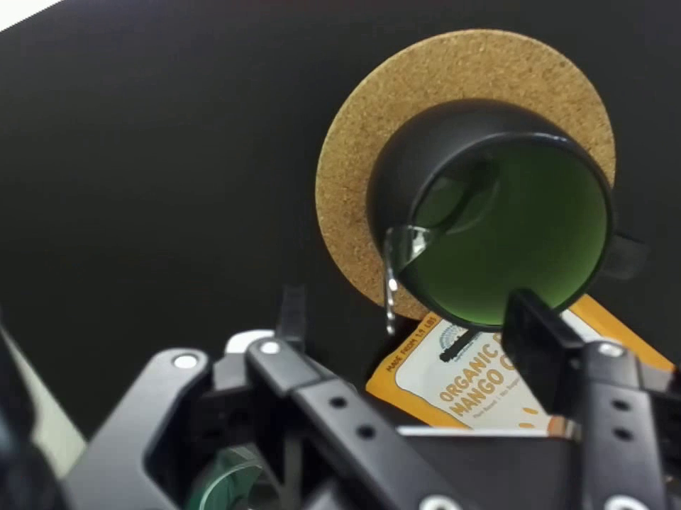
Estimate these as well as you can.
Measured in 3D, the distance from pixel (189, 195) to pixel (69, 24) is 11.8 centimetres.
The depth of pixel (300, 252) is 34.5 centimetres.
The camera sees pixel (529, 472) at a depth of 8.8 centimetres.
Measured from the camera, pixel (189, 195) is 32.9 centimetres away.
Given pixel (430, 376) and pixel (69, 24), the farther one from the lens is pixel (430, 376).
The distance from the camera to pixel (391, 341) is 37.1 centimetres.
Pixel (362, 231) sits 33.1 centimetres from the camera.
